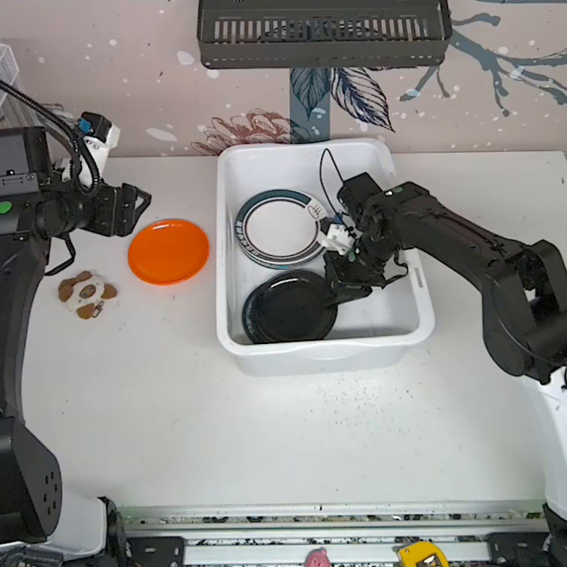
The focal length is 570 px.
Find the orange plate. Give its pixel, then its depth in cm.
(171, 253), 105.7 cm
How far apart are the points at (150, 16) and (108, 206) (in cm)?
46.2
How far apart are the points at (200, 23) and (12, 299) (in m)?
0.547
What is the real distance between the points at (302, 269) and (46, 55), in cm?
63.6
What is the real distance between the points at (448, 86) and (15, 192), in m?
0.857
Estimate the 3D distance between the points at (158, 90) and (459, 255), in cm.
72.7
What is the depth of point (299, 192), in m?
1.139
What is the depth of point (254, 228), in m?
1.085
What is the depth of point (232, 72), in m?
1.124
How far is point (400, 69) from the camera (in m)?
1.121
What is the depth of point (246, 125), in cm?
121.8
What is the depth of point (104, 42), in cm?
107.1
